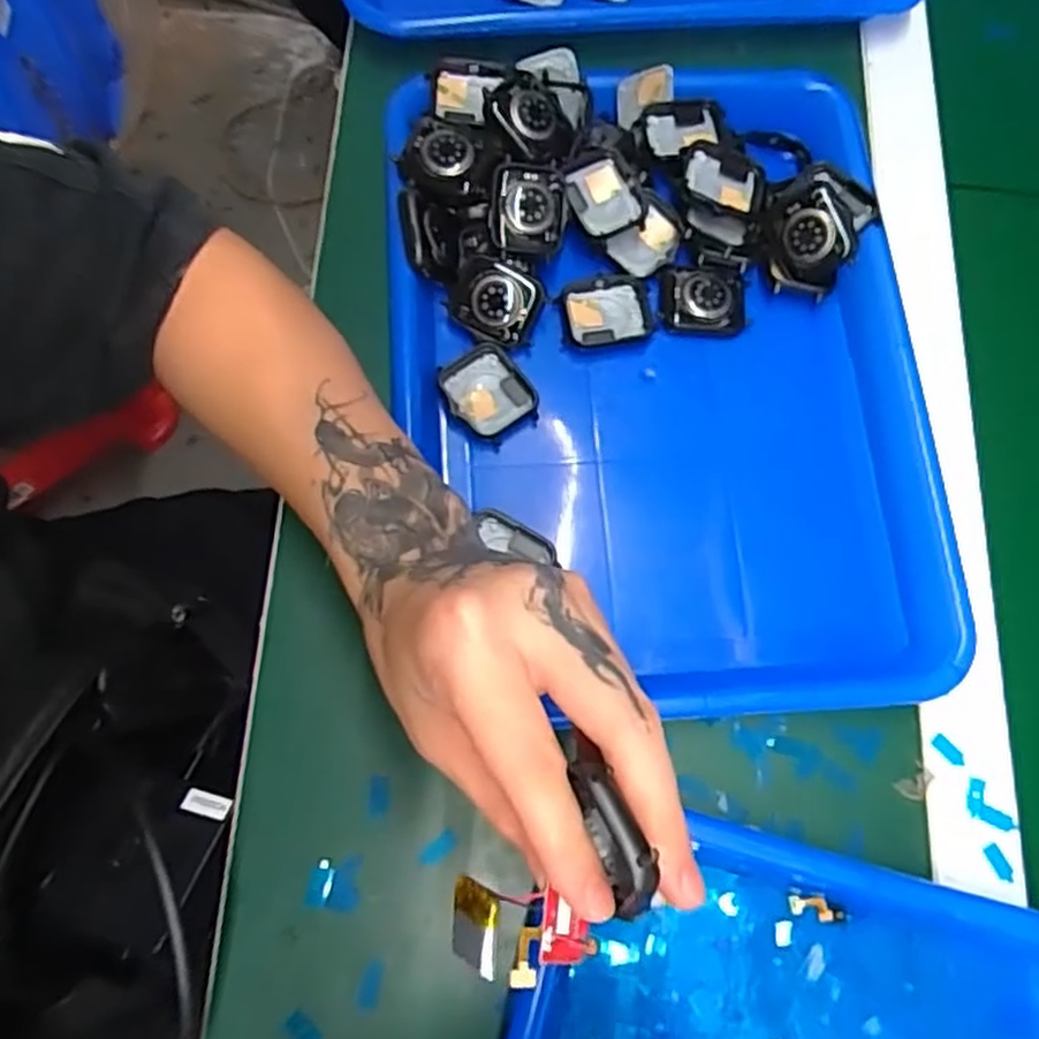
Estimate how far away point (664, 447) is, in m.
0.361
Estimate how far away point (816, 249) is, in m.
0.401
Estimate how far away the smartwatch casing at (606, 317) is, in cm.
41.0
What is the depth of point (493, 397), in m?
0.382
